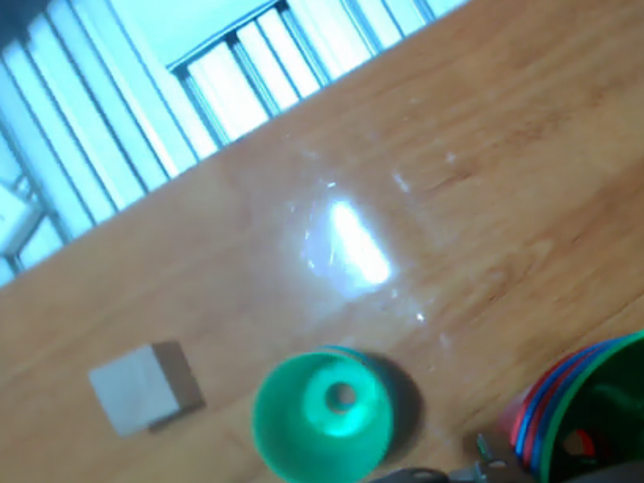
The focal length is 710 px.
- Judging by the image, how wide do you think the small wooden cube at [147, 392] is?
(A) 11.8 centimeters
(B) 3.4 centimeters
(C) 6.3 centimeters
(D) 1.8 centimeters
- C
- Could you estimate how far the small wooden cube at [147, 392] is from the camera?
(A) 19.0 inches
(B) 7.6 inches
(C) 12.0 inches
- A
